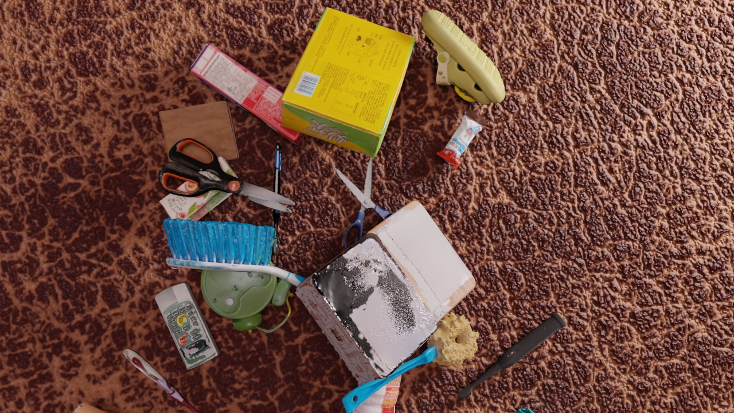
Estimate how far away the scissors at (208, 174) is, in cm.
82.3
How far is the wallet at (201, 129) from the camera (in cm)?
87.7
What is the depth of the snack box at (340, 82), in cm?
82.7
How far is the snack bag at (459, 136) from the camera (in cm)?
88.4
